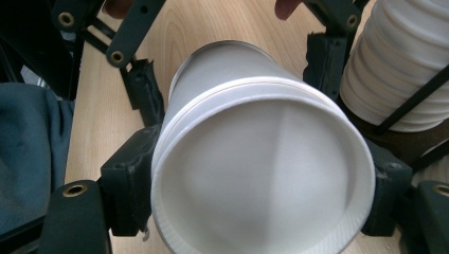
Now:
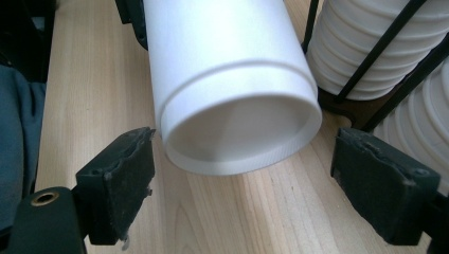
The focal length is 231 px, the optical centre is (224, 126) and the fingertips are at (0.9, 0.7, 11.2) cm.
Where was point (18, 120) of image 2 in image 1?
[47, 142]
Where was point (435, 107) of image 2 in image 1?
out of view
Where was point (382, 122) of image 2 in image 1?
[437, 163]
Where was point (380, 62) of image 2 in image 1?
[434, 96]
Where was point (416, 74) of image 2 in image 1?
out of view
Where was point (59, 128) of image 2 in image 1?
[85, 150]
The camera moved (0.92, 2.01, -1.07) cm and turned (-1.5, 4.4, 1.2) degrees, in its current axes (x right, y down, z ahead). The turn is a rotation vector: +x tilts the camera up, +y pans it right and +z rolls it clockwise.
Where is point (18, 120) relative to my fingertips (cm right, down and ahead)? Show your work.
In image 1: (47, 142)
Lens distortion: small
Corrected for the turn = (47, 142) rotated by (1.5, -4.4, -1.2) degrees = (18, 141)
Parallax in y = 141 - 120 = 21 px
Pixels from centre = 141 - 126 = 15 px
Depth = (focal length * move down - pixels from centre * move ahead) / parallax = (231 * 2.01 - 15 * (-1.07)) / 21 = (464.31 - (-16.05)) / 21 = 480.36 / 21 = 22.9 cm
Right of the camera ~ -20.6 cm
Down from the camera ~ -0.7 cm
Offset = (right, down, depth) - fingertips = (-20.6, -0.7, 22.9) - (0.9, 0.7, 11.2) = (-21.5, -1.4, 11.7) cm
Is that point where the fingertips would close? no
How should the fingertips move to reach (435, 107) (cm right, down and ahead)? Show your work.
In image 1: out of view, so can't triangulate
Estimated depth ~ 12.0 cm
Right of the camera = (x - centre x) * depth / focal length = (435 - 224) * 12.0 / 231 = 11.0 cm
Down from the camera = (y - centre y) * depth / focal length = (107 - 126) * 12.0 / 231 = -1.0 cm
Offset = (right, down, depth) - fingertips = (11.0, -1.0, 12.0) - (0.9, 0.7, 11.2) = (10.1, -1.7, 0.8) cm
Is that point where the fingertips would close? no
